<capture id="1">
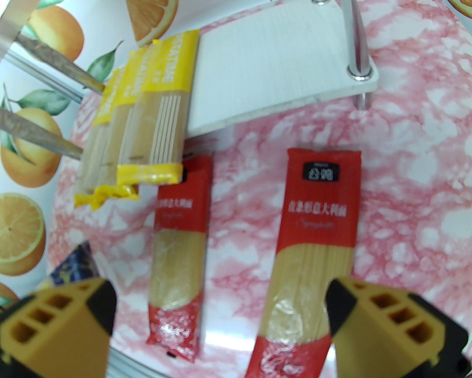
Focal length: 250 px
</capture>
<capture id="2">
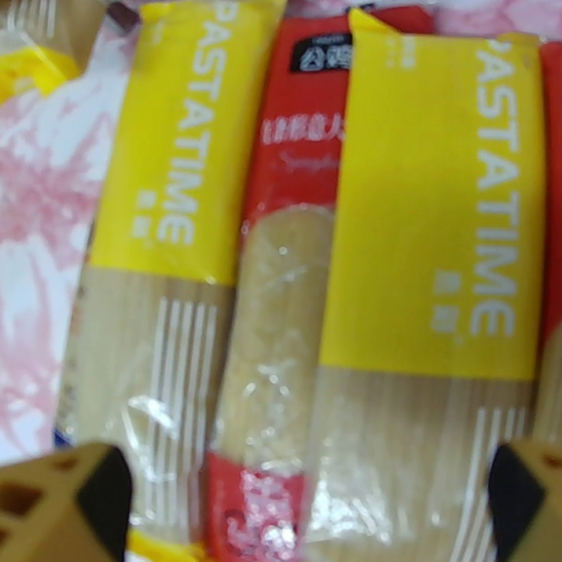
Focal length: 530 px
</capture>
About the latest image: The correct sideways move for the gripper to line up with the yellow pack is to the right.
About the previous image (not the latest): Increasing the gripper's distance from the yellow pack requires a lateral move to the right.
